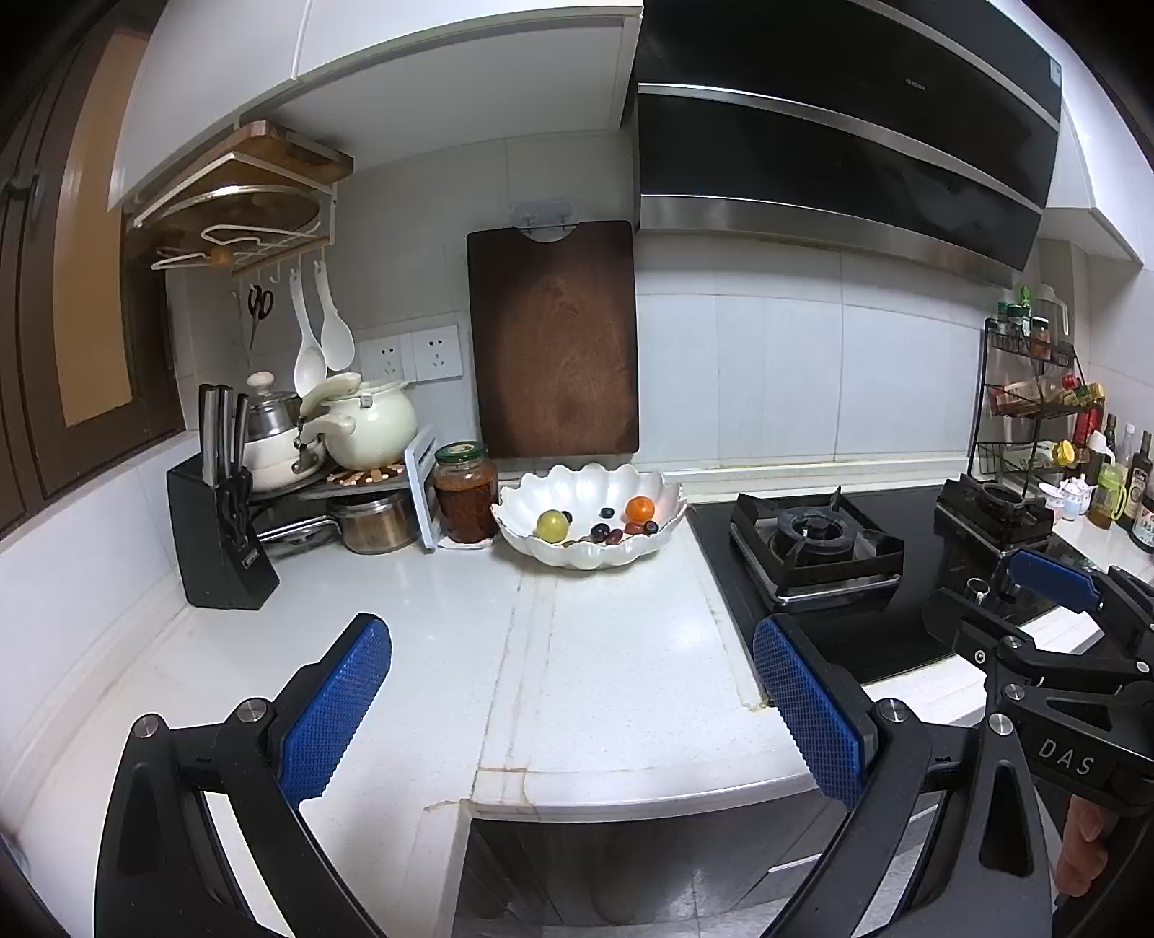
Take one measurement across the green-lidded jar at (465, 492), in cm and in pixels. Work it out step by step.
Physical size: about 9.2 cm
Edges: (436, 492), (497, 492)
Size in the image = 497 - 436 = 61 px
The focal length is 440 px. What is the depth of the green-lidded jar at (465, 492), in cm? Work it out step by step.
Depth = focal length * physical size / size in the image = 440 * 9.2 / 61 = 66.4 cm
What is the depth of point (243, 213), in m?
0.377
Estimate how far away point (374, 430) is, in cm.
61.3
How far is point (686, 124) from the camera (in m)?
0.427
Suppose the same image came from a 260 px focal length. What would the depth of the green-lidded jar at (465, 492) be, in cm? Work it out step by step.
Depth = focal length * physical size / size in the image = 260 * 9.2 / 61 = 39.2 cm
